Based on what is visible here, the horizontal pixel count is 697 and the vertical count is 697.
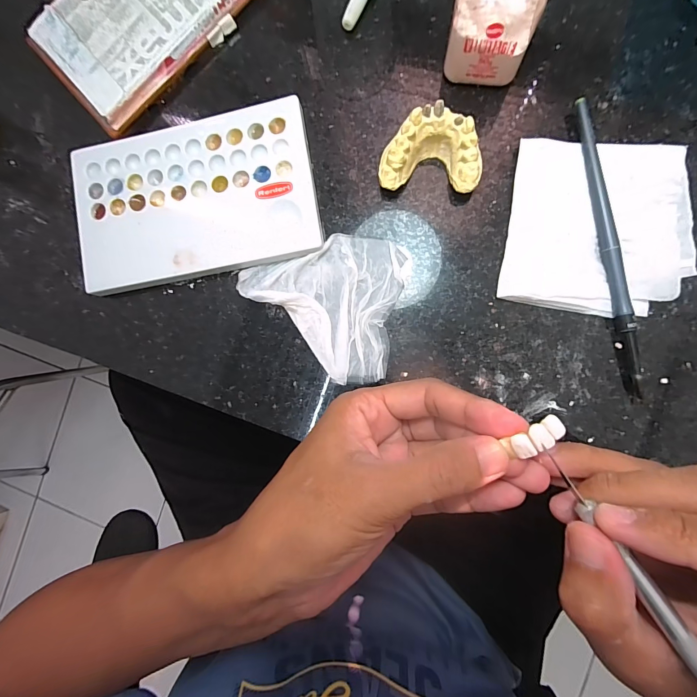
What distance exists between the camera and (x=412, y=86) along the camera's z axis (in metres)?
0.21

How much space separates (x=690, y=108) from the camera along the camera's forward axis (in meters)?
0.19

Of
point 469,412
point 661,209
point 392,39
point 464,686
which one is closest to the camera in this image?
point 469,412

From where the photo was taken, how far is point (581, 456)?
0.474 ft

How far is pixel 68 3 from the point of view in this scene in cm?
22.4

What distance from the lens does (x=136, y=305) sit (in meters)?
0.23

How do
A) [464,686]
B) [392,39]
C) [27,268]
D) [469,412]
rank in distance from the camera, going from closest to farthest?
[469,412], [392,39], [27,268], [464,686]

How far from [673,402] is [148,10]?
1.263 ft

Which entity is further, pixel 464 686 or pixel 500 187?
pixel 464 686

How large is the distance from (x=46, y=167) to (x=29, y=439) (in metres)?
1.19

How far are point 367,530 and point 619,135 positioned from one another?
24.7cm

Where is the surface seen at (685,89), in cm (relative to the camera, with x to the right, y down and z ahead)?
(18.6, -14.3, 19.4)

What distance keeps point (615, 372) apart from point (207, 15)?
1.055 feet

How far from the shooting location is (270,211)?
0.691 ft

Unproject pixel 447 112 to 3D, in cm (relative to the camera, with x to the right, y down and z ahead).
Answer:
(5.3, -12.6, 18.8)

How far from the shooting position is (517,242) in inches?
7.87

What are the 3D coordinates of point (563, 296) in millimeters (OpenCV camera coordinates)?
(121, -29, 197)

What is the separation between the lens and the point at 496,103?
0.21 metres

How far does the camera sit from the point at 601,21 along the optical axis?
20.1 cm

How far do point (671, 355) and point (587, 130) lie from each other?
0.13m

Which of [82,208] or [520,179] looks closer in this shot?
[520,179]

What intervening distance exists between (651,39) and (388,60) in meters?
0.15
